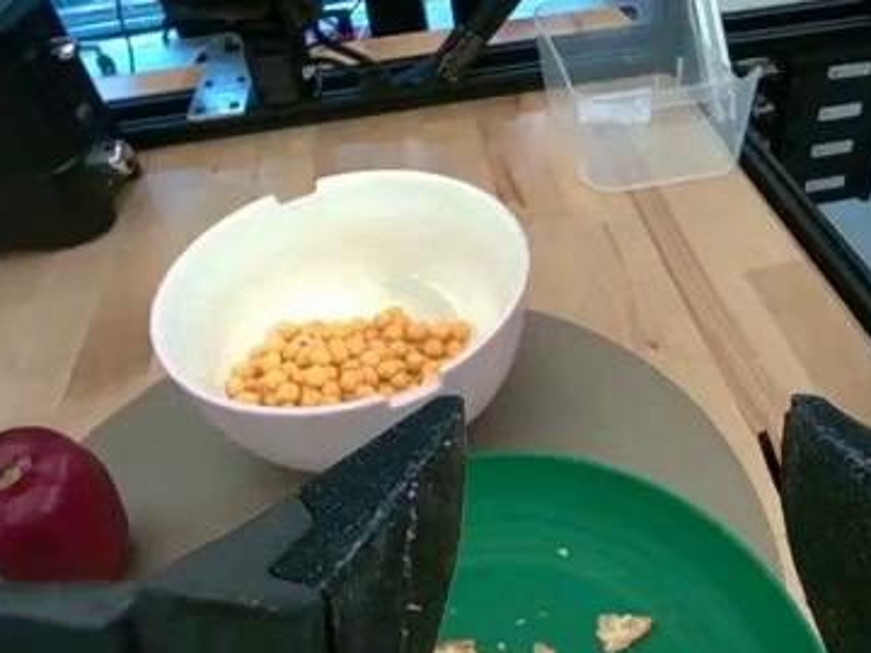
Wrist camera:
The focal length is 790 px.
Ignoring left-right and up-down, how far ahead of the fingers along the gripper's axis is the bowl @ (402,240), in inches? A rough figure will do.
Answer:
Approx. 14 inches.
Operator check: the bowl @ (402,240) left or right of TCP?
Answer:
Left.
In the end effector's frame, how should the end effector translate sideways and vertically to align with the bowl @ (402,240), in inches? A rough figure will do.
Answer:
Left: 4 inches and down: 3 inches.
